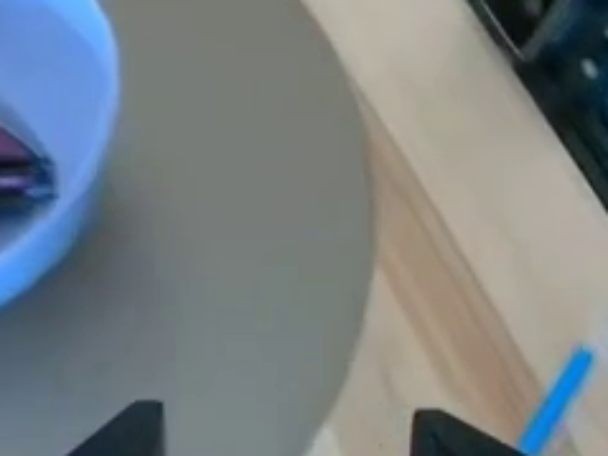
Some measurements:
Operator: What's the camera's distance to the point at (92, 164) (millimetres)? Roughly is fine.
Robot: roughly 246 mm
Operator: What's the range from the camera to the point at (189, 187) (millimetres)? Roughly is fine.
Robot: roughly 341 mm
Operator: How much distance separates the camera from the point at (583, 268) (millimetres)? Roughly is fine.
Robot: roughly 349 mm
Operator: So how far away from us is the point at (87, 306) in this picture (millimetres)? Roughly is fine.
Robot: roughly 311 mm
